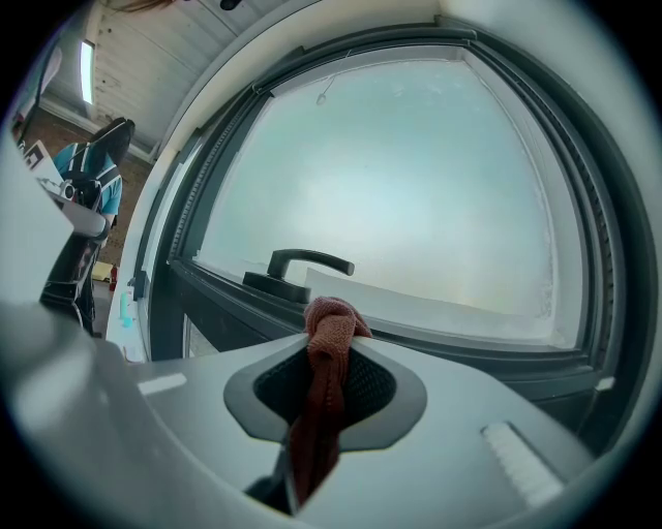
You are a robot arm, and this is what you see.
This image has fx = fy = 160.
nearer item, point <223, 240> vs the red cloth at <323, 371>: the red cloth at <323, 371>
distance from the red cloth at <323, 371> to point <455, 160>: 295 mm
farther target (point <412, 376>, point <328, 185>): point <328, 185>
